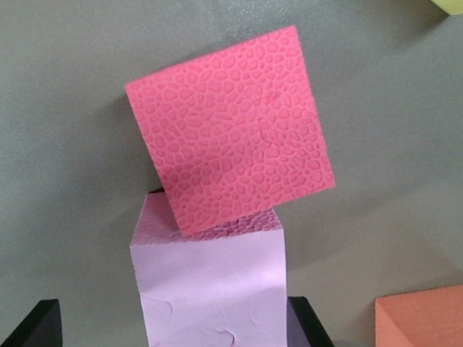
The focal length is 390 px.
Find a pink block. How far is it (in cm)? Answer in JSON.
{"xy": [227, 118], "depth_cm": 13.1}
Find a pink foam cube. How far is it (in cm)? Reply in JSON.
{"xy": [453, 326], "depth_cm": 19.9}
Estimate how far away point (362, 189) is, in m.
0.21
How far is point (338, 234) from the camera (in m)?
0.21
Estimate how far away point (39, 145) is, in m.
0.19
